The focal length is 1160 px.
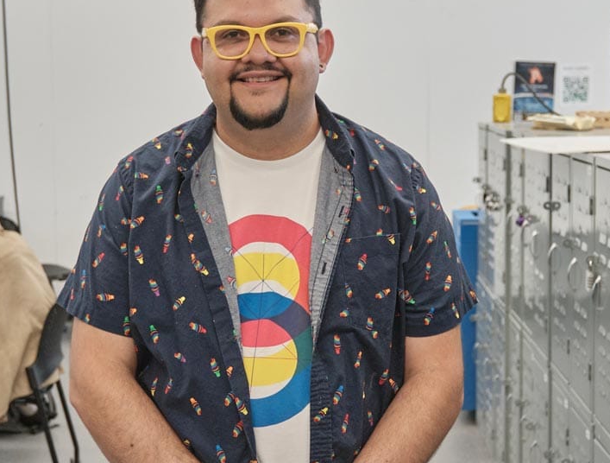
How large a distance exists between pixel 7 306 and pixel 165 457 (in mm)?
2928

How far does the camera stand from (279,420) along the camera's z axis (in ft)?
5.62

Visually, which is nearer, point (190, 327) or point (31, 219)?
point (190, 327)

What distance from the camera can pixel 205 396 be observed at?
1.70m

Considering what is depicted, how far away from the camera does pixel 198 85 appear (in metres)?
7.37

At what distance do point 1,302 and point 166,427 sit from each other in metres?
2.90

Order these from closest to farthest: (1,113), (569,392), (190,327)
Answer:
(190,327), (569,392), (1,113)

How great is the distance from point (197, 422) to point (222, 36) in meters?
0.57

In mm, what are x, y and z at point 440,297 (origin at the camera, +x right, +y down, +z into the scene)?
(210, 102, 1790)

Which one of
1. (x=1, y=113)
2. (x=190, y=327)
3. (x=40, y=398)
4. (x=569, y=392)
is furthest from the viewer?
(x=1, y=113)

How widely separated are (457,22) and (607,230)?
4729mm

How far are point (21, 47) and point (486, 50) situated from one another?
295 centimetres

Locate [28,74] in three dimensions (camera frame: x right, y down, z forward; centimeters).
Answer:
(-175, -99, 735)

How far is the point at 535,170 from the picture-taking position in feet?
12.3

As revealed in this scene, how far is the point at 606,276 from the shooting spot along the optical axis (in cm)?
282

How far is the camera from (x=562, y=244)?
334cm

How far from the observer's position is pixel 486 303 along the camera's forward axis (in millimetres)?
4982

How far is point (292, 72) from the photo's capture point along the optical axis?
1705mm

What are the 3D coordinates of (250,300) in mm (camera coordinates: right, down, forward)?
(-81, 102, 1729)

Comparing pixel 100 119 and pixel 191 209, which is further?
pixel 100 119

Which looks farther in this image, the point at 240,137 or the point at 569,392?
the point at 569,392

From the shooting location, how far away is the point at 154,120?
741 cm

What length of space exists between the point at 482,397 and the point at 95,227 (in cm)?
375
